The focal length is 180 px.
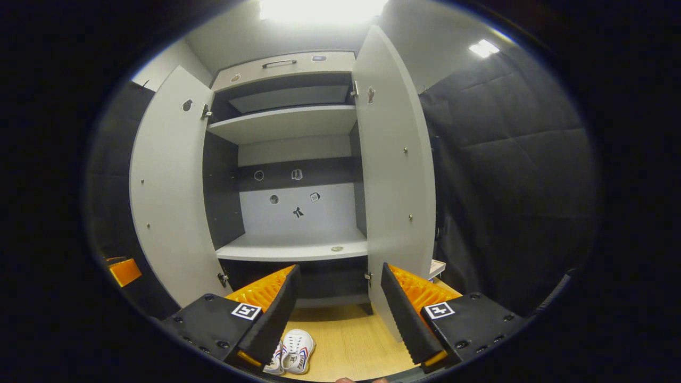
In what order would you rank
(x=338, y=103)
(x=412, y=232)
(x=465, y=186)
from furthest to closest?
(x=465, y=186) → (x=338, y=103) → (x=412, y=232)

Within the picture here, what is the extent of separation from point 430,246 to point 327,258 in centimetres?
30.9

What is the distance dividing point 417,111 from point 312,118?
398 mm

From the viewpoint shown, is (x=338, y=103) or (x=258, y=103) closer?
(x=258, y=103)

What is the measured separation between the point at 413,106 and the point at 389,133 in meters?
0.081

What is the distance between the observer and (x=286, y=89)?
0.472 m

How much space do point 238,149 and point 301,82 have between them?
1.356 ft

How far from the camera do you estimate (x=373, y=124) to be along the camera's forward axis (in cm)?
31.2

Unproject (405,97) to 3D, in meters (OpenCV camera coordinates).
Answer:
(0.084, -0.145, 0.173)

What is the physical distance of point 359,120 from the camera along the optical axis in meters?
0.402

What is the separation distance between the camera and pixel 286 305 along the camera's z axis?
93 millimetres

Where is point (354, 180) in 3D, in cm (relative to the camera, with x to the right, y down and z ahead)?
(5.2, -6.8, 66.7)

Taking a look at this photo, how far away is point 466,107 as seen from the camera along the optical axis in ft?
1.963

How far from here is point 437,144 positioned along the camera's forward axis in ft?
3.058

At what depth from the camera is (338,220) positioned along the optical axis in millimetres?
692

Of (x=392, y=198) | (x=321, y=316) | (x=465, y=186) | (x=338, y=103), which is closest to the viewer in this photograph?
(x=392, y=198)

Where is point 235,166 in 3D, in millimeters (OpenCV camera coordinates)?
(-438, -138, 592)

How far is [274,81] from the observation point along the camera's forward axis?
0.406m

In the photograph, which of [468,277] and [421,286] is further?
[468,277]

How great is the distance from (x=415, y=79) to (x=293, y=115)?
123.0 cm

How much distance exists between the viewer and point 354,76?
15.56 inches

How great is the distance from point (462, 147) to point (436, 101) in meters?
0.419
